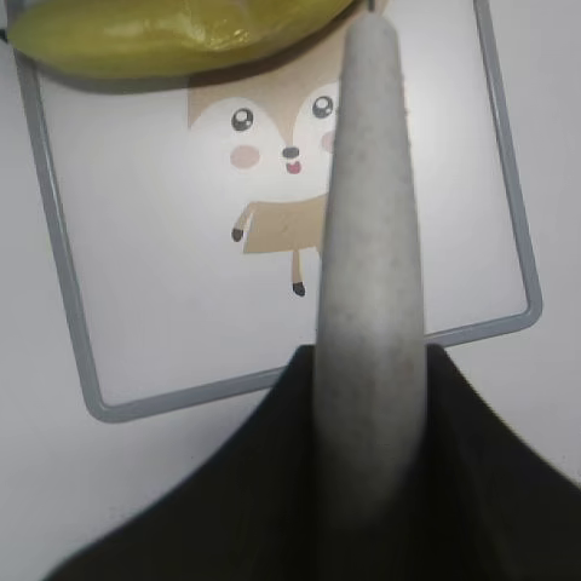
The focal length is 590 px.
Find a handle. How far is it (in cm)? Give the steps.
Position in the image: (368, 218)
Endpoints: (321, 270), (420, 270)
Size in the image = 420 − 321 = 99 px
Physical size ≈ 1.6 cm
Distance = focal length × physical size / size in the image = 590 × 1.6 / 99 = 9.5 cm
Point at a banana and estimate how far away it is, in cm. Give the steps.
Position in the image: (170, 32)
Endpoints: (9, 40), (301, 40)
Size in the image = 301 − 9 = 292 px
Physical size ≈ 12.2 cm
Distance = focal length × physical size / size in the image = 590 × 12.2 / 292 = 24.7 cm
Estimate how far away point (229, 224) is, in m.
0.283
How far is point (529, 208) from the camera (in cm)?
30.2
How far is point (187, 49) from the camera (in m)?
0.254
